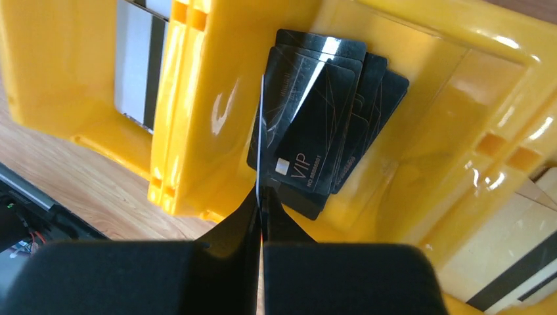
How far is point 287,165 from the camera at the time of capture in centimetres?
19.4

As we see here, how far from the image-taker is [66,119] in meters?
0.205

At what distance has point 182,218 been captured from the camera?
28.3 centimetres

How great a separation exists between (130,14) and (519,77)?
22.0 cm

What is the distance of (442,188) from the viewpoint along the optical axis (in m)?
0.100

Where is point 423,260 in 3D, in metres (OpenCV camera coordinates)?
(0.018, 0.012, 0.033)

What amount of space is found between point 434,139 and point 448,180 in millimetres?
34

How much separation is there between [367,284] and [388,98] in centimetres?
14.7

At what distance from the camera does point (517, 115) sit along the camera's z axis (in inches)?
3.29

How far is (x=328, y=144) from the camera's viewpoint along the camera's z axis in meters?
0.179

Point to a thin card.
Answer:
(261, 131)

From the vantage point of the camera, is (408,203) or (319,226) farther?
(319,226)

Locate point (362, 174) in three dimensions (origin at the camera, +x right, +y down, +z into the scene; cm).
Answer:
(5.8, 1.3, 18.9)

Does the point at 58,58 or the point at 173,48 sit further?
the point at 58,58

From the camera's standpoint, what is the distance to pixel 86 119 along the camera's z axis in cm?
22.1

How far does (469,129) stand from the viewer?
0.315ft

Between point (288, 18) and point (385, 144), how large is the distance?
0.314ft

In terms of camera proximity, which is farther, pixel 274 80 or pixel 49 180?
pixel 49 180
